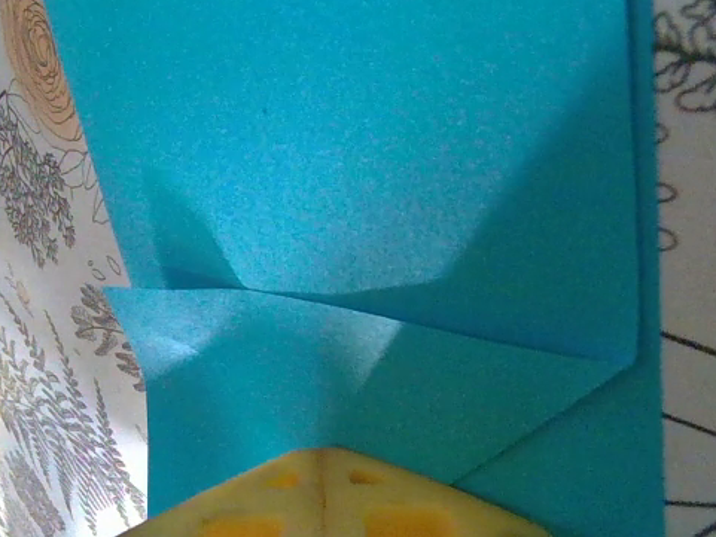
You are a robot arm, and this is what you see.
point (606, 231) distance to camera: 0.053 metres
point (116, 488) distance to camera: 0.174 metres
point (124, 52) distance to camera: 0.092 metres
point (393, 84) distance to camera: 0.062 metres
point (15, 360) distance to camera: 0.206 metres
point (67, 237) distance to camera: 0.134 metres
